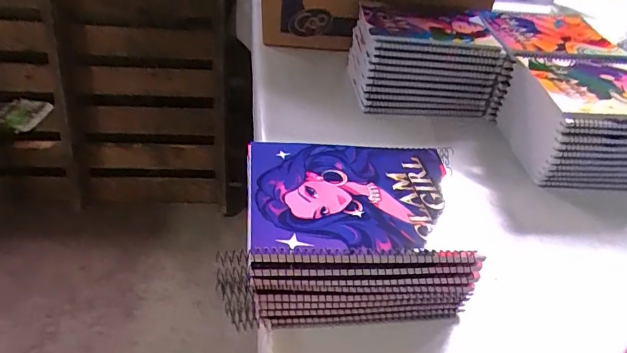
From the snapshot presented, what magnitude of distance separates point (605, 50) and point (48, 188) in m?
1.49

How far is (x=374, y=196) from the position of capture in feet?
1.39

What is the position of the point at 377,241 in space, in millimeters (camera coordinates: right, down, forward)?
(53, 53, 378)

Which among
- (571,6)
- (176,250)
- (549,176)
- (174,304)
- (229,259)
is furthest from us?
(176,250)

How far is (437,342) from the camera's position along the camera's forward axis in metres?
0.42

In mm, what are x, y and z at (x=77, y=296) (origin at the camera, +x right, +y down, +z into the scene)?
(-648, 329, 1262)

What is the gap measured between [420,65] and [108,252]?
1.20 metres

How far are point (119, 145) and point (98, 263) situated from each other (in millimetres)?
372

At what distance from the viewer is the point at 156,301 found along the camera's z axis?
4.207ft

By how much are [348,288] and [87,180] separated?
130.0 cm

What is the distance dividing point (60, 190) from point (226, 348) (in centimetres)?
74.2

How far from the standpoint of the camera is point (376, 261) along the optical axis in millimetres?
374

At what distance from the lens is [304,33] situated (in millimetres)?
782

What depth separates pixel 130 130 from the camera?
1449 millimetres

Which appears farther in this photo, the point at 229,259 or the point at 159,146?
the point at 159,146

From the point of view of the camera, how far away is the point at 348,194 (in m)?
0.42

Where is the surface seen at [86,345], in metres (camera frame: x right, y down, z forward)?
(-0.583, 0.434, 1.180)

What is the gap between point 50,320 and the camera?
1.20 metres

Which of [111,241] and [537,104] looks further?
[111,241]

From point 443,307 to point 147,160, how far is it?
126.3 cm

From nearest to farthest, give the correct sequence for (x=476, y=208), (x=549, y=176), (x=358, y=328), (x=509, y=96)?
(x=358, y=328) → (x=476, y=208) → (x=549, y=176) → (x=509, y=96)

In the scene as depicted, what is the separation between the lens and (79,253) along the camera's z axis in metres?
1.41

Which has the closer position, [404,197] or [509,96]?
[404,197]
